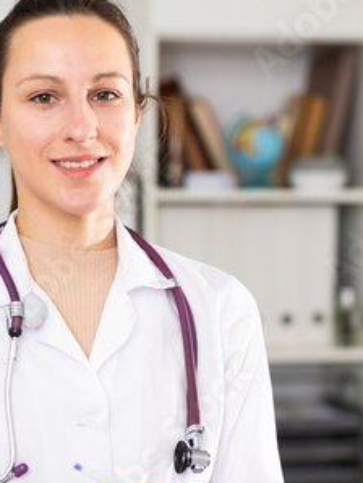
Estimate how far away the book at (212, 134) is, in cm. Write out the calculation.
Edges: (194, 97), (225, 171)
Physical size ≈ 22.6 cm
Apparent size = √((225 - 194)² + (171 - 97)²) = 80 px
Focal length ≈ 950 px
Depth = focal length × physical size / apparent size = 950 × 22.6 / 80 = 268.4 cm
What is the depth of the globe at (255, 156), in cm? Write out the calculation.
Edges: (251, 117), (251, 187)
Physical size ≈ 19.7 cm
Apparent size = 187 - 117 = 70 px
Depth = focal length × physical size / apparent size = 950 × 19.7 / 70 = 267.4 cm
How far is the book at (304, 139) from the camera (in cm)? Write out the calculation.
Edges: (306, 92), (287, 186)
Physical size ≈ 27.8 cm
Apparent size = √((306 - 287)² + (186 - 92)²) = 96 px
Depth = focal length × physical size / apparent size = 950 × 27.8 / 96 = 275.1 cm
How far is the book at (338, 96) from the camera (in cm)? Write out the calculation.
Edges: (340, 47), (320, 153)
Physical size ≈ 31.1 cm
Apparent size = √((340 - 320)² + (153 - 47)²) = 108 px
Depth = focal length × physical size / apparent size = 950 × 31.1 / 108 = 273.6 cm
